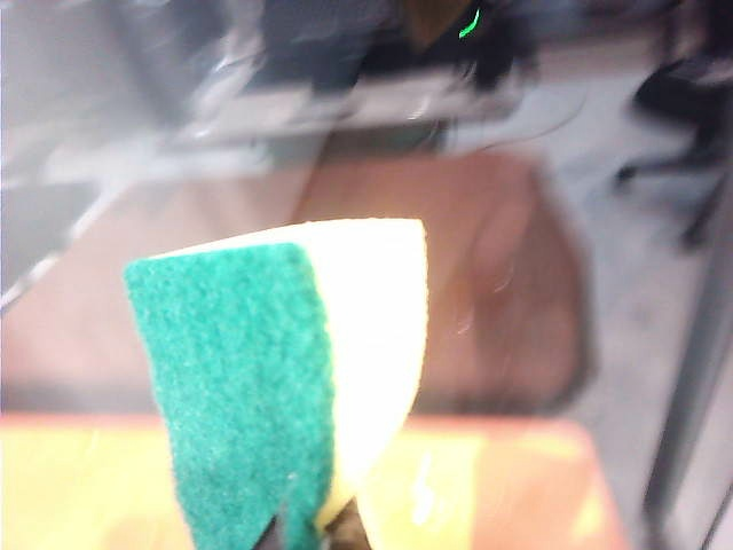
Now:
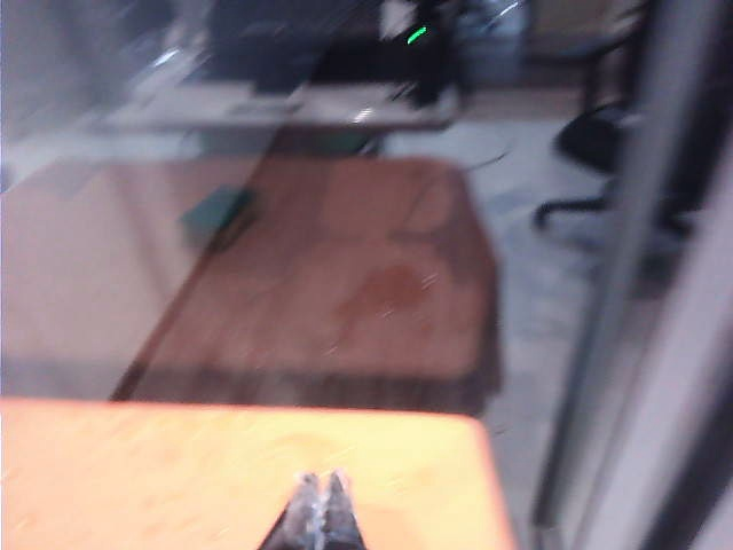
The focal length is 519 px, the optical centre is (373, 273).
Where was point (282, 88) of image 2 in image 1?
[340, 87]
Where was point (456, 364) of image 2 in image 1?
[547, 383]
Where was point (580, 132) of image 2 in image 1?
[659, 89]
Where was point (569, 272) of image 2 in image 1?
[655, 240]
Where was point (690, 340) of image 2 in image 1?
out of view
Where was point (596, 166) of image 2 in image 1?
[679, 121]
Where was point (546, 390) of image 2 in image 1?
[638, 370]
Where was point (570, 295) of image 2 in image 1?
[658, 265]
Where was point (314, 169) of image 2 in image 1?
[379, 171]
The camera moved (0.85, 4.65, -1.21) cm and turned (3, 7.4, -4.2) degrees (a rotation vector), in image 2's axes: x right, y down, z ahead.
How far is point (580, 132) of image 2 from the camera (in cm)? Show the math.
Match in image 1: (659, 89)
Lens distortion: small
Without the rotation = (659, 89) rotated by (-3, -7.4, 4.2) degrees = (584, 146)
Disparity in y = 146 − 132 = 14 px
Pixels from centre = 146 − 273 = -127 px
Depth = (focal length × move down − pixels from centre × move ahead) / disparity = (519 × 4.65 − (-127) × (-1.21)) / 14 = (2413.35 − 153.67) / 14 = 2259.68 / 14 = 161.4 cm
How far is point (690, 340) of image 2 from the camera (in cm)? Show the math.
Match in image 1: out of view, so can't triangulate
Depth by eye ≈ 32.3 cm
